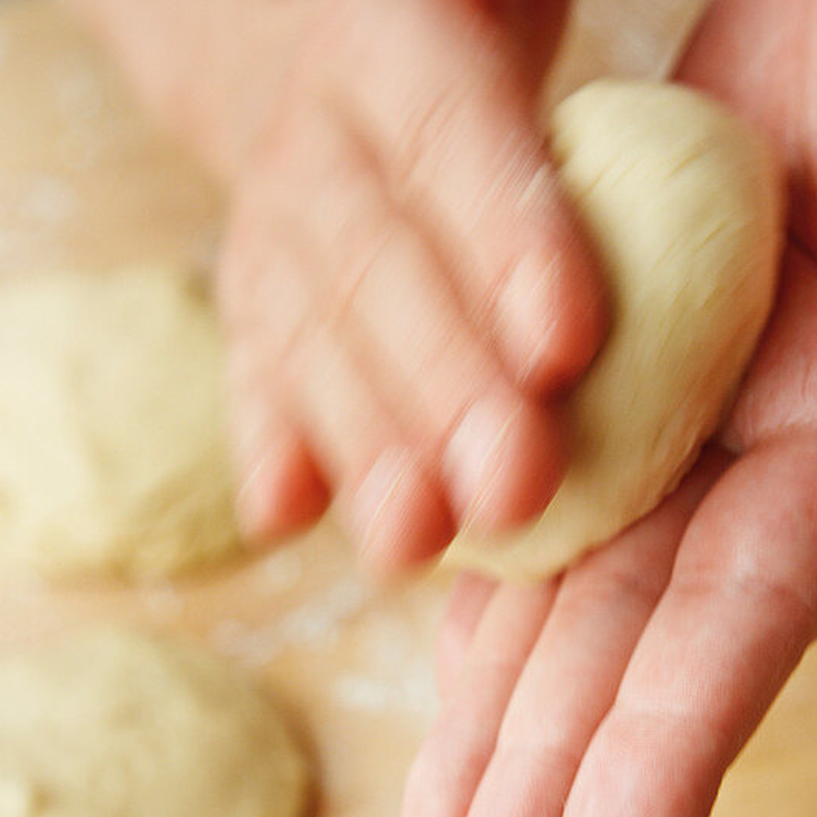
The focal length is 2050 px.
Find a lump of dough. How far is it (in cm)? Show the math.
Position in the image: (665, 304)
Opposite edges: (555, 572), (702, 94)
Size in pixels = sqrt((702 - 555)**2 + (572 - 94)**2) = 500 px
Actual size ~ 8.5 cm
Distance = focal length * actual size / size in pixels = 2050 * 8.5 / 500 = 34.9 cm
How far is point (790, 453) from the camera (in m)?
0.345
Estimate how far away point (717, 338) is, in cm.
34.4
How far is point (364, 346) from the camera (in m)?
0.357
